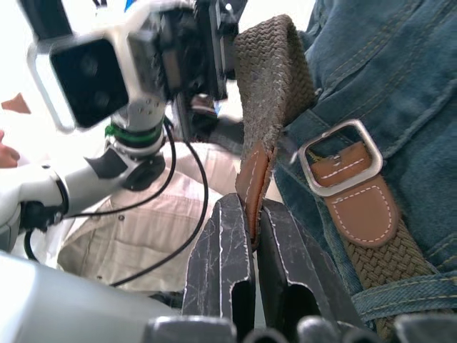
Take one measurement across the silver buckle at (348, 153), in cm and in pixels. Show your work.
True size: about 4.4 cm
Opposite edges: (305, 176), (374, 141)
Size in the image = sqrt((374 - 305)^2 + (176 - 141)^2) = 77 px
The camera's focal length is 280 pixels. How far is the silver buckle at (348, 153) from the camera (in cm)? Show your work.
Depth = focal length * true size / size in the image = 280 * 4.4 / 77 = 16.0 cm
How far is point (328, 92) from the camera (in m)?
0.221
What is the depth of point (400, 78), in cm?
16.9
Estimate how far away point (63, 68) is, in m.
0.128
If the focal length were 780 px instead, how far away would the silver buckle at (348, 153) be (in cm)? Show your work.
Depth = focal length * true size / size in the image = 780 * 4.4 / 77 = 44.6 cm
